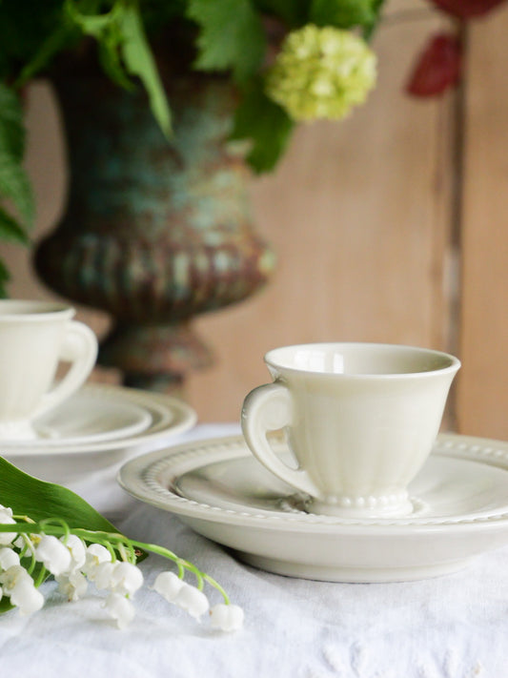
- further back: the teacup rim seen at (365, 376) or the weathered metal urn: The weathered metal urn.
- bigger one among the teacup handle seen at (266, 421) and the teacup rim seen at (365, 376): The teacup rim.
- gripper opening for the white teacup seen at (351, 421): 94 mm.
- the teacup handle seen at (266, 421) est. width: 22 mm.
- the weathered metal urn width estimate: 169 mm.
